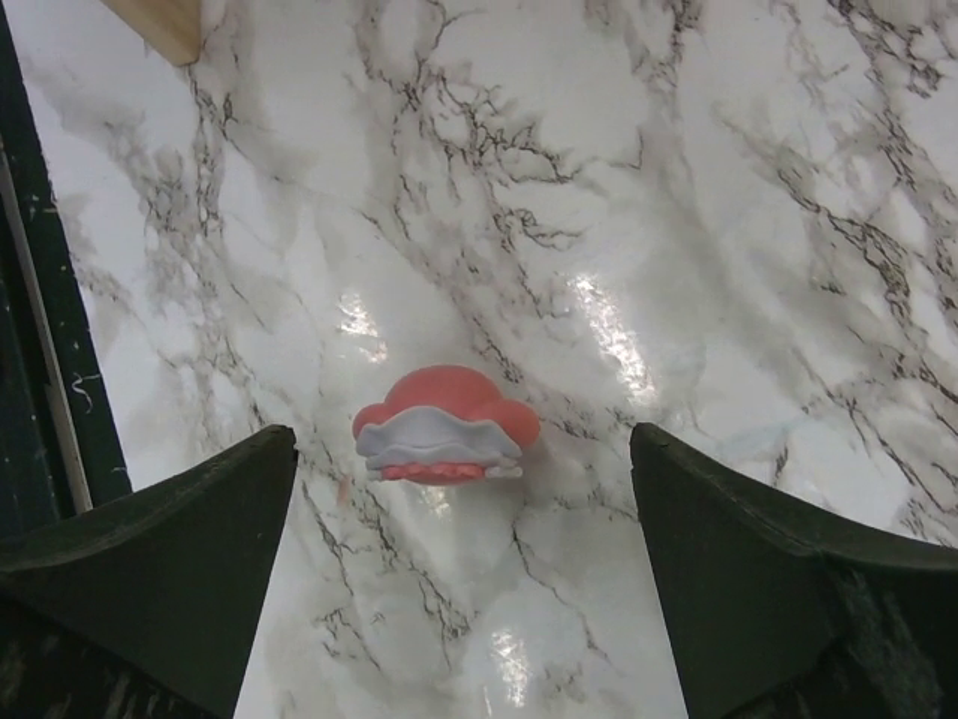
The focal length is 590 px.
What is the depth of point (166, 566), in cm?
9.0
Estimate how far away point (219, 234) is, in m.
0.266
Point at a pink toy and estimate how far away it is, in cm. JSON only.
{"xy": [443, 430], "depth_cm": 16.8}
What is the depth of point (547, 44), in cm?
24.7
